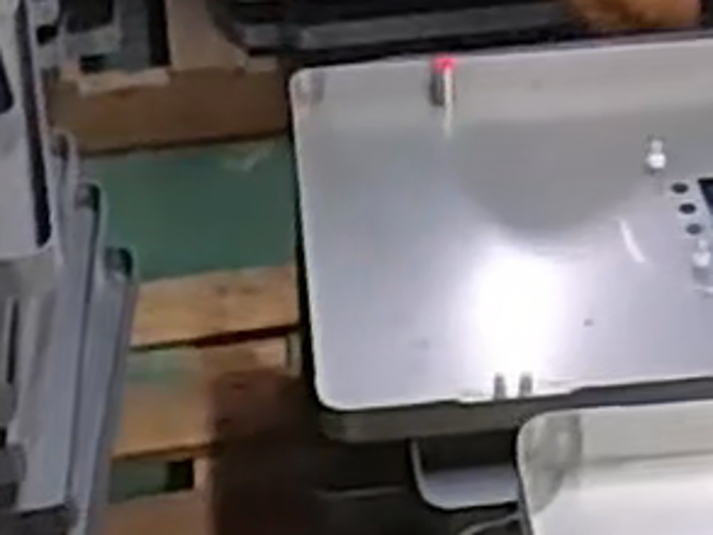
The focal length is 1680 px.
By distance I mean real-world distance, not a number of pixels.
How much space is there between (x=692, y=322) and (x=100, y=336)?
0.474 meters

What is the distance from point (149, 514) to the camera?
143.8 centimetres

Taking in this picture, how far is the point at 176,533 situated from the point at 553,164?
1.571 feet

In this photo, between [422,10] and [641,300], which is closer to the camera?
[641,300]

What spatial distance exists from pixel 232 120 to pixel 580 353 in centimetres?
85.9

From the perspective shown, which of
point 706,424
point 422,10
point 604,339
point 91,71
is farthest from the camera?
point 91,71

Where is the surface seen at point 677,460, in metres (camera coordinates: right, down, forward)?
(0.143, 0.086, 0.738)

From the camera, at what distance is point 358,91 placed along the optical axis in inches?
47.62

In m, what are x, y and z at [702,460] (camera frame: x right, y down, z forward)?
(0.152, 0.086, 0.732)

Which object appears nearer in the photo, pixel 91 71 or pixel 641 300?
pixel 641 300

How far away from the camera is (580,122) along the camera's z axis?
45.57 inches

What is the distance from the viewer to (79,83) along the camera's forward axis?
175.0 cm

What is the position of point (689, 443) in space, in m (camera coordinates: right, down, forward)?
(0.147, 0.078, 0.733)

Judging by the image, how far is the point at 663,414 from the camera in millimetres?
742

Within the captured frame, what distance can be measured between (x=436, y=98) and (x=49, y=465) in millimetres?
366

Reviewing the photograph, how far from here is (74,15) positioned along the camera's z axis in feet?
5.800

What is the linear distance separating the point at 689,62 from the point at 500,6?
0.404 m

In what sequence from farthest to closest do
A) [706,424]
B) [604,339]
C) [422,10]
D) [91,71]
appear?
1. [91,71]
2. [422,10]
3. [604,339]
4. [706,424]

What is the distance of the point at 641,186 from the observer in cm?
110.2

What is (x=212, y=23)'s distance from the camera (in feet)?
5.887

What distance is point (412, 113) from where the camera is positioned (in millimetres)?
1187

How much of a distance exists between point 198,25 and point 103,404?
67.5 cm
